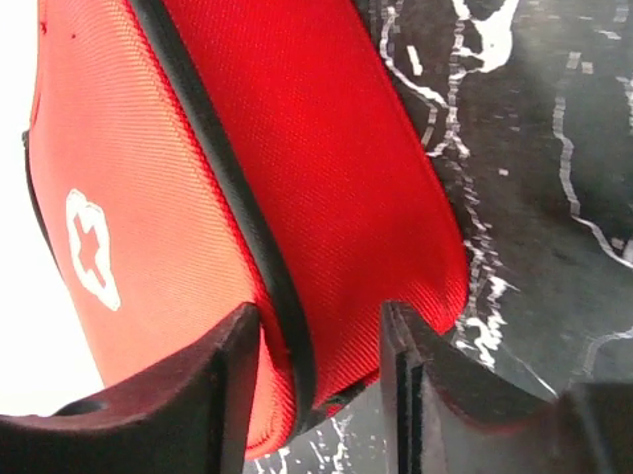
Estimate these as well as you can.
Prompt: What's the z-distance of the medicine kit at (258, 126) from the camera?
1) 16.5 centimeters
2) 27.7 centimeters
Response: 1

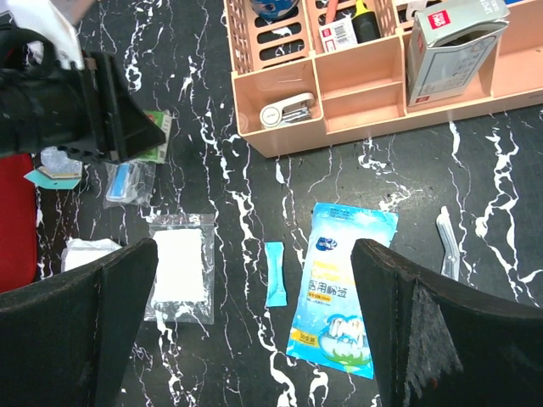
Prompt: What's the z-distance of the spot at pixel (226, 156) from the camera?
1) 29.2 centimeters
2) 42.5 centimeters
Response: 2

